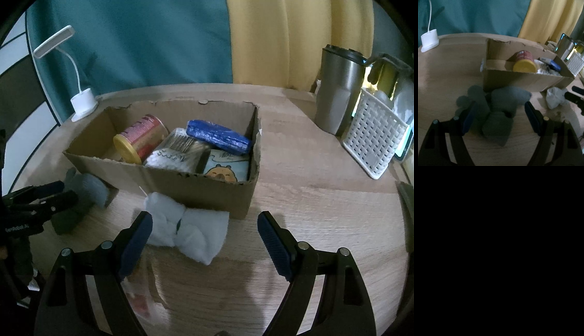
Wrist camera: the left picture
I wonder if the box near x=197, y=189 is further away from the camera than the point at x=180, y=162.
Answer:
No.
Judging from the image, how far is the yellow lid near x=125, y=149 from the box near x=197, y=189, in m? Tell me briefly.
Answer:
roughly 0.115 metres
depth from camera for the blue packet near x=220, y=137
Give it in m. Answer in a sentence.
Answer:
It's roughly 0.166 metres from the lens.
Do you think the white lamp near x=83, y=103 or the yellow lid near x=125, y=149 is closer to the camera? Answer in a sentence.
Answer:
The yellow lid is closer to the camera.
Check whether the distance from the camera to the point at x=235, y=121 is below 0.36 metres.
Answer:
Yes.
How far does the white lamp near x=83, y=103 sit from the blue packet near x=220, y=137, in m? Answer in a sentence.
Answer:
I'd say 0.524 metres.
